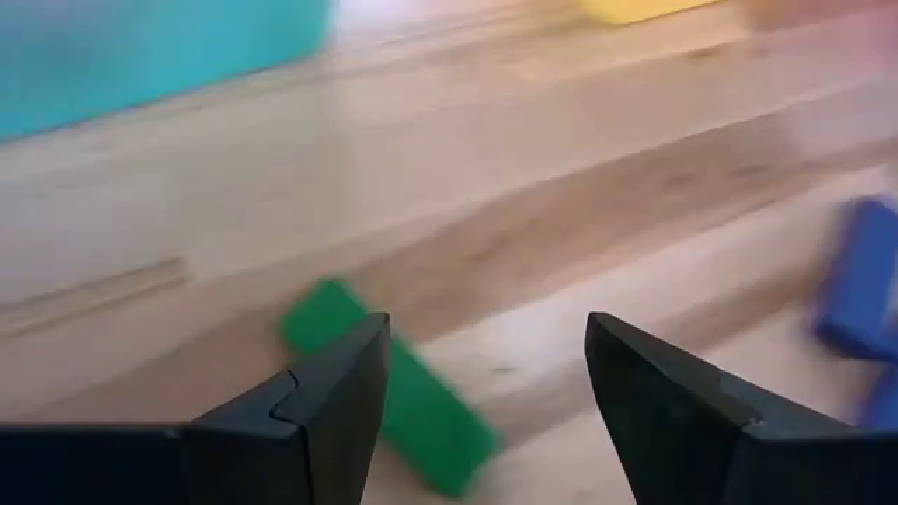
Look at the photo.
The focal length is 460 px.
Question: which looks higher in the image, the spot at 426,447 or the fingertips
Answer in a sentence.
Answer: In the image, the fingertips appear higher than the spot at 426,447.

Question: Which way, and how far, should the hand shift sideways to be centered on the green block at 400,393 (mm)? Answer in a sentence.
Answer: The side-to-side move that centers the gripper on the green block at 400,393 is 28 millimetres to the left.

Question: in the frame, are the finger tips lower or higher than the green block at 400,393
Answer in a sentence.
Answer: The finger tips are higher in the frame.

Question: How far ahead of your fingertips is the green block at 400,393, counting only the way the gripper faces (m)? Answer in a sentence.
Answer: Measured along the approach axis, the fingertips are short of the green block at 400,393 by 0.031 metres.

